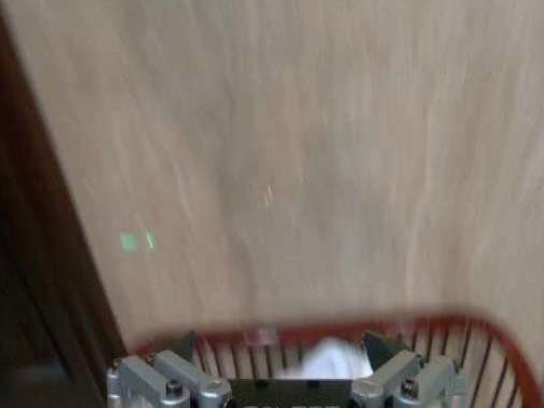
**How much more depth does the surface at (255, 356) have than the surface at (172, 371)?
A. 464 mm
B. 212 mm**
B.

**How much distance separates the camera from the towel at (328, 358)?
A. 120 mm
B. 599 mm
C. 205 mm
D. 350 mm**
D.

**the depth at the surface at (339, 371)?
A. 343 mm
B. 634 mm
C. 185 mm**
A.

